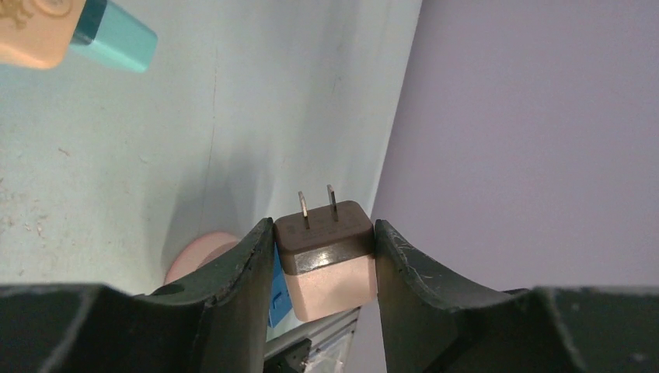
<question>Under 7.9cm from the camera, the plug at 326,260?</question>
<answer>No</answer>
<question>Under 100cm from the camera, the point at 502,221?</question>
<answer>Yes</answer>
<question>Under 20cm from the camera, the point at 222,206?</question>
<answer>No</answer>
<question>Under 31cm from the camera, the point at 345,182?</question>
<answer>No</answer>
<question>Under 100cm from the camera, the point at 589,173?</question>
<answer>Yes</answer>
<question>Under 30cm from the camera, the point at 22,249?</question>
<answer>Yes</answer>
